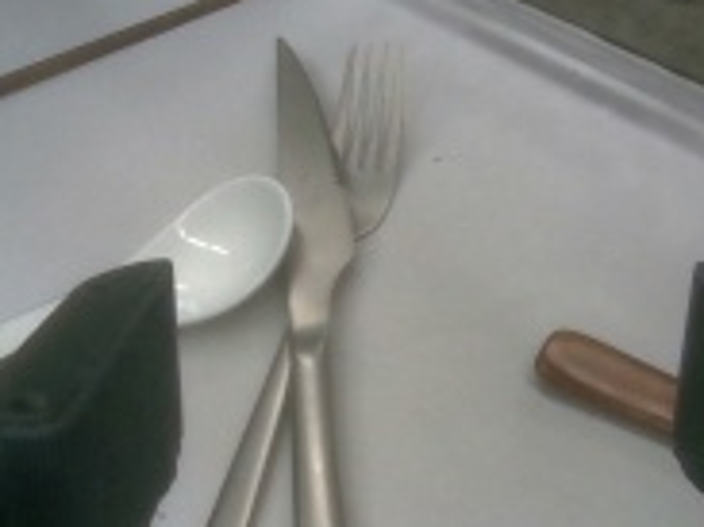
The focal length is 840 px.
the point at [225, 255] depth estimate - 25 cm
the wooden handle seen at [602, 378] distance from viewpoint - 21 cm
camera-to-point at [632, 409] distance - 21 cm
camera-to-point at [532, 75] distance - 28 cm
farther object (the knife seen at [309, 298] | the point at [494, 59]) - the point at [494, 59]
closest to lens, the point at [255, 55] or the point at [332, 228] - the point at [332, 228]
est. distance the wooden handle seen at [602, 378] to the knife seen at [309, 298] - 8 cm
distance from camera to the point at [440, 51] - 29 cm
